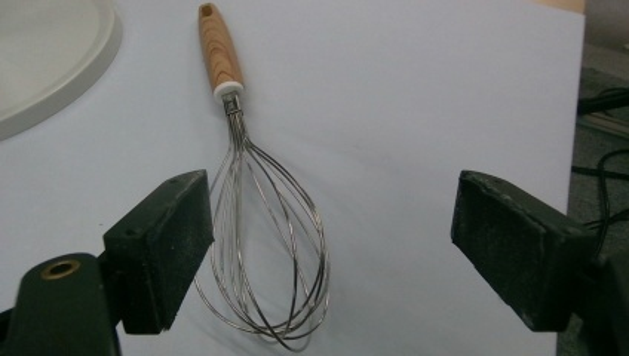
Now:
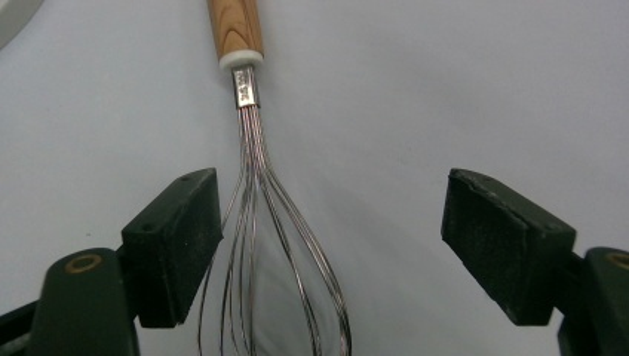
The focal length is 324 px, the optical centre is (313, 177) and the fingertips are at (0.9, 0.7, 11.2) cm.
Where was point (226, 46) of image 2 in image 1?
[218, 83]
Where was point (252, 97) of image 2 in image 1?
[238, 110]
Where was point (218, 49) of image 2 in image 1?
[212, 86]
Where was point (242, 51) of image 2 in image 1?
[228, 82]
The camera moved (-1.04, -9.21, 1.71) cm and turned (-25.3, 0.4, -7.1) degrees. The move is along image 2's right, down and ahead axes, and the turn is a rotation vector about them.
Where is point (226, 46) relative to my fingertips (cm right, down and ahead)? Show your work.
Match in image 1: (218, 83)
Lens distortion: small
Corrected for the turn = (218, 83) rotated by (25.3, -0.4, 7.1) degrees = (214, -126)
Parallax in y = -126 − 46 = -172 px
Pixels from centre = -126 − 177 = -303 px
Depth = (focal length × move down − pixels from centre × move ahead) / parallax = (324 × (-9.21) − (-303) × 1.71) / (-172) = (-2984.04 − (-518.13)) / (-172) = -2465.91 / (-172) = 14.3 cm
Right of the camera = (x − centre x) × depth / focal length = (226 − 313) × 14.3 / 324 = -3.8 cm
Down from the camera = (y − centre y) × depth / focal length = (46 − 177) × 14.3 / 324 = -5.8 cm
From the fingertips = (right, down, depth) − fingertips = (-3.8, -5.8, 14.3) − (0.9, 0.7, 11.2) = (-4.7, -6.5, 3.1) cm
Between the fingers? no
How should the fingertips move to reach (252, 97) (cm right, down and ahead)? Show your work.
Match in image 1: (238, 110)
Lens distortion: small
Corrected for the turn = (238, 110) rotated by (25.3, -0.4, 7.1) degrees = (239, -79)
Parallax in y = -79 − 97 = -176 px
Pixels from centre = -79 − 177 = -256 px
Depth = (focal length × move down − pixels from centre × move ahead) / parallax = (324 × (-9.21) − (-256) × 1.71) / (-176) = (-2984.04 − (-437.76)) / (-176) = -2546.28 / (-176) = 14.5 cm
Right of the camera = (x − centre x) × depth / focal length = (252 − 313) × 14.5 / 324 = -2.7 cm
Down from the camera = (y − centre y) × depth / focal length = (97 − 177) × 14.5 / 324 = -3.6 cm
From the fingertips = (right, down, depth) − fingertips = (-2.7, -3.6, 14.5) − (0.9, 0.7, 11.2) = (-3.6, -4.3, 3.3) cm
Between the fingers? no
